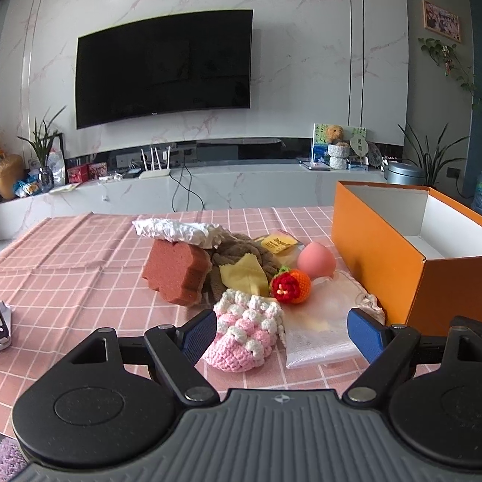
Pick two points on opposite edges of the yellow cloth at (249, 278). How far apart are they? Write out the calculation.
True span ≈ 5.0 cm
Opposite edges: (228, 288), (264, 272)
Apparent span = sqrt((264 - 228)^2 + (288 - 272)^2) = 39 px
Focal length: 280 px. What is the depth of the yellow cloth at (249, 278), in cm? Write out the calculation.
Distance from the camera = focal length * true span / apparent span = 280 * 5.0 / 39 = 35.9 cm
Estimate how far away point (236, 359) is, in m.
0.236
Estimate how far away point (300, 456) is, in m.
0.042
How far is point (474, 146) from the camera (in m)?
1.911
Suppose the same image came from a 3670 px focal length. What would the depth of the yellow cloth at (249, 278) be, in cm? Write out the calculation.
Distance from the camera = focal length * true span / apparent span = 3670 * 5.0 / 39 = 470.5 cm
